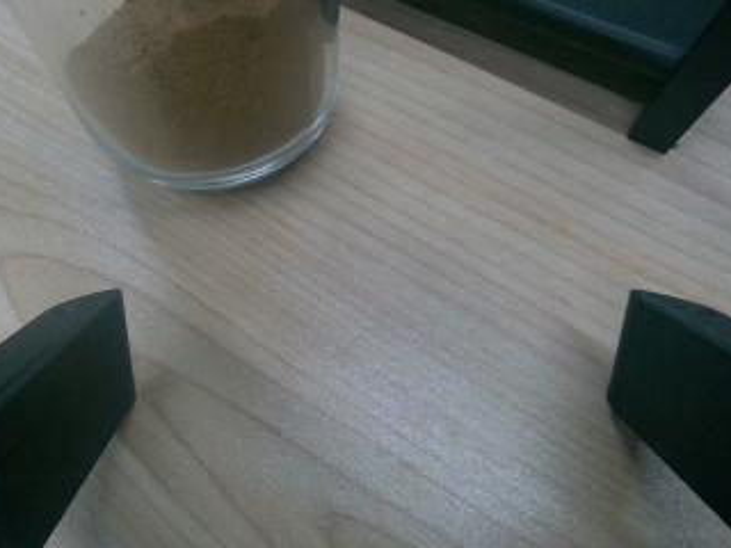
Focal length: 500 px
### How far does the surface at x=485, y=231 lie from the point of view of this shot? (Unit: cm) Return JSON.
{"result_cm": 10.8}

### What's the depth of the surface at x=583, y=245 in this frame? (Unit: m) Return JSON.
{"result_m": 0.109}

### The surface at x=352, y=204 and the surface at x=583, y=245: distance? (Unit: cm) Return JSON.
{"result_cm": 5.0}

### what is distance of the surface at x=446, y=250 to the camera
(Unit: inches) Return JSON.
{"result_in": 4.2}

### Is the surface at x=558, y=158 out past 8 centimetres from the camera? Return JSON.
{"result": true}

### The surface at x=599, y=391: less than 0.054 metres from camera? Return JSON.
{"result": false}

